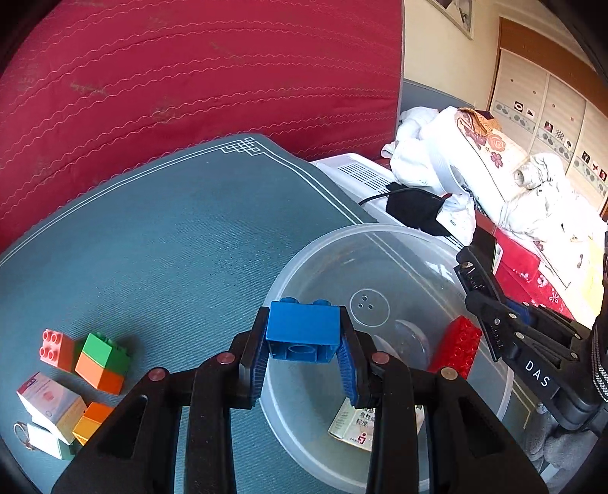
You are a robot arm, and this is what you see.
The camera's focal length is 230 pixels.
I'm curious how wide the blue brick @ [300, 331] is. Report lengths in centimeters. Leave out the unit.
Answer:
3.1
